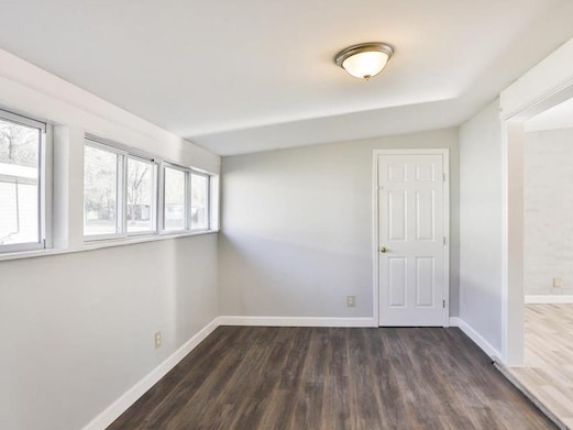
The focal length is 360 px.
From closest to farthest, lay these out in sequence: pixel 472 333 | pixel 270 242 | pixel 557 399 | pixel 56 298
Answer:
pixel 56 298 → pixel 557 399 → pixel 472 333 → pixel 270 242

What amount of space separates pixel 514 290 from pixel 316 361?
1.85m

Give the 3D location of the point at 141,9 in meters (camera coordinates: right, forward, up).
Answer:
(-0.57, 1.42, 0.81)

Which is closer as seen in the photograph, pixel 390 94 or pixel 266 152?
pixel 390 94

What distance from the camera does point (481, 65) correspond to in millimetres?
2397

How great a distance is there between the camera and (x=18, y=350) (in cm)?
175

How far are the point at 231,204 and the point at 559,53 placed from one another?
3.52 meters

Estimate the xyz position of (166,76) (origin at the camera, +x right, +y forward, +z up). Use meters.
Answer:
(-0.68, 2.07, 0.79)

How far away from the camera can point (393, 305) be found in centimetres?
436

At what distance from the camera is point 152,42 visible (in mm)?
1677

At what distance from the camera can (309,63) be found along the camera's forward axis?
82.3 inches

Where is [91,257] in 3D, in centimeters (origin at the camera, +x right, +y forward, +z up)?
(-120, 226, -27)

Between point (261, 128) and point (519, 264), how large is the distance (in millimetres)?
2597

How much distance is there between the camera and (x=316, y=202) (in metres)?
4.46

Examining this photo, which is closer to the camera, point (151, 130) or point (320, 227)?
point (151, 130)

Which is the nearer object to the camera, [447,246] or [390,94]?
[390,94]

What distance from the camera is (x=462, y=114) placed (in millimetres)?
3705

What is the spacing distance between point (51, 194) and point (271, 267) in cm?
282

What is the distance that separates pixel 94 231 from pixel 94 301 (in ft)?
1.53

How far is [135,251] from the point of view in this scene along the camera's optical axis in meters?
2.73

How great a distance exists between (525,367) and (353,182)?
2.53m

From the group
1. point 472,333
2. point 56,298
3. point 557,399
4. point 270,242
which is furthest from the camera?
point 270,242

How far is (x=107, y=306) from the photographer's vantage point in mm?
2397
